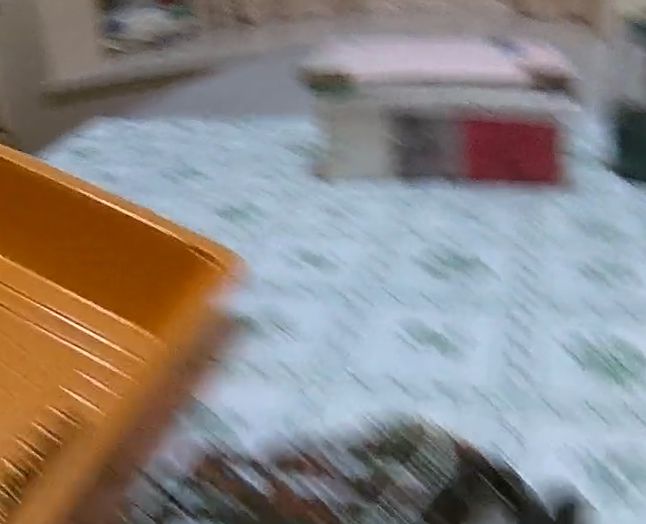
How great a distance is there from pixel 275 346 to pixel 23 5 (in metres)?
1.672

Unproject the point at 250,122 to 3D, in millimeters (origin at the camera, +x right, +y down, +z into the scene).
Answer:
(-93, -181, 807)

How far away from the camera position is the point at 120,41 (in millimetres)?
1910

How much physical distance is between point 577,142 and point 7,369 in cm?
58.6

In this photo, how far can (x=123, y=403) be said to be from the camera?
0.259m

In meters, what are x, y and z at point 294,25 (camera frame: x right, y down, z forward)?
(-0.093, -0.767, 1.954)

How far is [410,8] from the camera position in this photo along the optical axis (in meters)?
2.049

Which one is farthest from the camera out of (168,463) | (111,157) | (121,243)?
(111,157)

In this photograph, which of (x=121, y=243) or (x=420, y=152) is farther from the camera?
(x=420, y=152)

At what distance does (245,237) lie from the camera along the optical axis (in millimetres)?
499

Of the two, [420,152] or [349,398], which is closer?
[349,398]

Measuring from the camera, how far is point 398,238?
469 mm

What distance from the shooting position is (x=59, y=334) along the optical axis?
1.155ft

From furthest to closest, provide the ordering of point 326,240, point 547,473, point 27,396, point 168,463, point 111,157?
point 111,157
point 326,240
point 27,396
point 168,463
point 547,473

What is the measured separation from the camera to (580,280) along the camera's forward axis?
0.392 m

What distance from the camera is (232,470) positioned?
10.78 inches

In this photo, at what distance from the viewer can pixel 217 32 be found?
6.755ft

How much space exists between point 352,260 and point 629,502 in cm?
25.9

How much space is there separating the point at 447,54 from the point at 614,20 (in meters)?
0.876

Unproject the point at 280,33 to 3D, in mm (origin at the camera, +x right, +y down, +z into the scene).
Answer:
(-128, -685, 1816)

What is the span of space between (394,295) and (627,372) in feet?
0.496

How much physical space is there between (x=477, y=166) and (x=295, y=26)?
1.518 metres

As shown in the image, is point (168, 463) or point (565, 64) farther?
point (565, 64)
